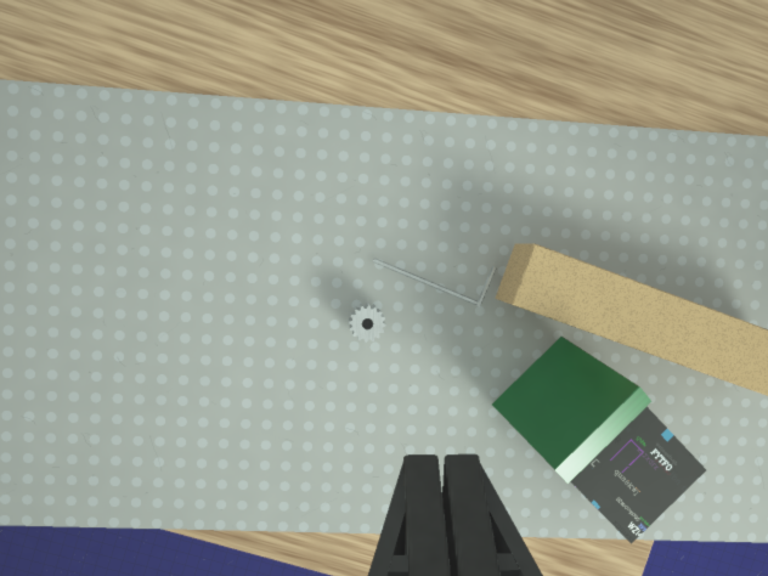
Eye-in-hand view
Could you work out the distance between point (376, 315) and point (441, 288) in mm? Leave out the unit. 55
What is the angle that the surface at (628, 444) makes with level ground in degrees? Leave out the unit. 0
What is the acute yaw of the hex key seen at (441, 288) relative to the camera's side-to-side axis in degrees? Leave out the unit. 23
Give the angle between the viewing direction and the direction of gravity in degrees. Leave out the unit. 5
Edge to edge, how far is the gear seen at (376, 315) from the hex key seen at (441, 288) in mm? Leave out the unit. 28
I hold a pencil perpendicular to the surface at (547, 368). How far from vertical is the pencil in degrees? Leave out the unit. 73
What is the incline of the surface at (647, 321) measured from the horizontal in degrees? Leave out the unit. 0
